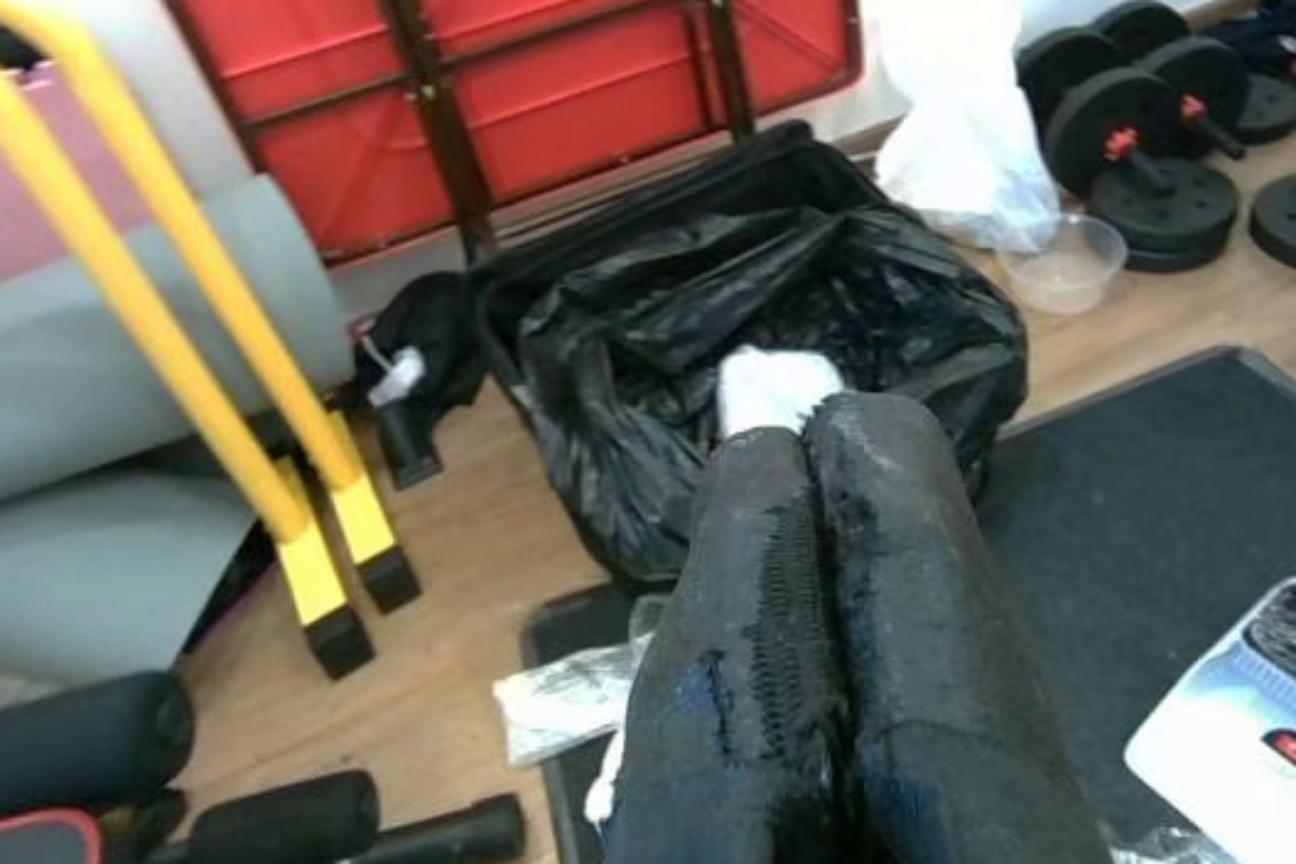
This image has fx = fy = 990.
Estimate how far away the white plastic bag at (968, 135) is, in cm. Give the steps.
True span ≈ 32.1 cm
Edges: (968, 13), (968, 244)
Span in the image = 244 - 13 = 231 px
Distance from the camera = focal length * true span / span in the image = 990 * 32.1 / 231 = 137.6 cm
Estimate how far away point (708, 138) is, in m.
1.328
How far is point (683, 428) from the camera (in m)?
1.027
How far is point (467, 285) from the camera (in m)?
0.996
